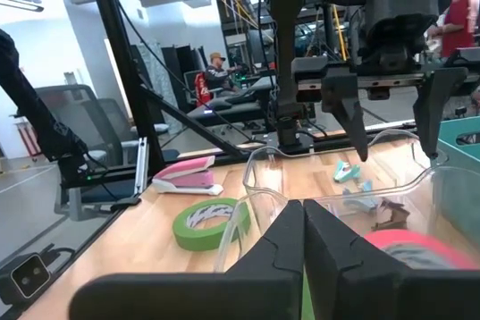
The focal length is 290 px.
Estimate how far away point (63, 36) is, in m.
3.640
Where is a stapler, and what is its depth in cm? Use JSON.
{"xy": [185, 178], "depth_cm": 61.9}
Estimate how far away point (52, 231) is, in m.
2.305
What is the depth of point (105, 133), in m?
1.917
